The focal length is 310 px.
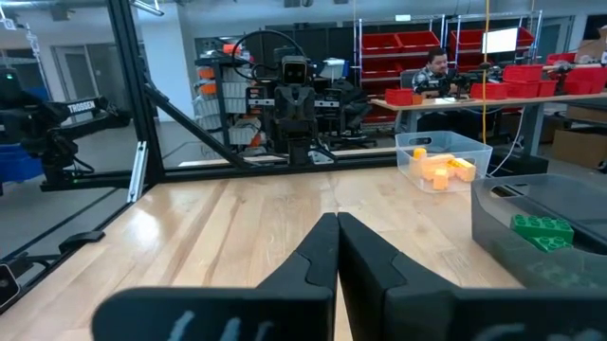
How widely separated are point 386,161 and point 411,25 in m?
3.99

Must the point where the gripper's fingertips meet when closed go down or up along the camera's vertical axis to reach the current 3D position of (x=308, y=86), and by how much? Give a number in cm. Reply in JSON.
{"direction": "up", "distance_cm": 18.7}

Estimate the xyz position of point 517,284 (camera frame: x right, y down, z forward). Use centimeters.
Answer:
(23.9, 12.5, 33.9)

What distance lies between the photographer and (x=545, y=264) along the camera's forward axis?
0.973 feet

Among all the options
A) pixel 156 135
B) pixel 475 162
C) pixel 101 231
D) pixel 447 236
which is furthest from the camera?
pixel 156 135

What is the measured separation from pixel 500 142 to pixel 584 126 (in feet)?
2.45

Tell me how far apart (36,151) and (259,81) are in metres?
0.57

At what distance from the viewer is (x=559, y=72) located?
2.48 metres

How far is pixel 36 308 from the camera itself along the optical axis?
1.150 feet

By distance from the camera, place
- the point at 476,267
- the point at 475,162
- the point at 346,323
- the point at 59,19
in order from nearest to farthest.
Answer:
the point at 346,323 → the point at 476,267 → the point at 475,162 → the point at 59,19

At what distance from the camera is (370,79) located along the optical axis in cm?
391.7

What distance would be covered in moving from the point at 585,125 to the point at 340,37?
9.144 feet

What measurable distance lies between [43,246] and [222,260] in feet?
7.89

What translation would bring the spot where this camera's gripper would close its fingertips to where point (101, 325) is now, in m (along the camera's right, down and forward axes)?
(-0.035, 0.000, -0.072)

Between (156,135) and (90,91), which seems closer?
(156,135)

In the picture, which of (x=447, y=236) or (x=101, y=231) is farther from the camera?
(x=101, y=231)

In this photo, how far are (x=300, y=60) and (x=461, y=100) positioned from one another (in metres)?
2.36

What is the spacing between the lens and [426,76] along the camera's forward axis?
265.6 cm

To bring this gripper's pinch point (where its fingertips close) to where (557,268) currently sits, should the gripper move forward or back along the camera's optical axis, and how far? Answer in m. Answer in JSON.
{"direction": "forward", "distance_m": 0.174}

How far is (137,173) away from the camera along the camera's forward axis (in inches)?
26.67

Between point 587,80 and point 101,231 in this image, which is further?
point 587,80

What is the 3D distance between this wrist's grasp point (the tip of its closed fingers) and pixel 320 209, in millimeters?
449

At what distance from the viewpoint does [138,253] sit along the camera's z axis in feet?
1.48

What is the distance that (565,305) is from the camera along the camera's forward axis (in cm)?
3.4

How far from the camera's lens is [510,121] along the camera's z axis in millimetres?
3245

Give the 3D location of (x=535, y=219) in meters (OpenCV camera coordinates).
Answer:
(0.316, 0.063, 0.414)

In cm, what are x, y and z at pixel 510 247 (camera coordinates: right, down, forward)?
(23.7, 8.6, 34.7)
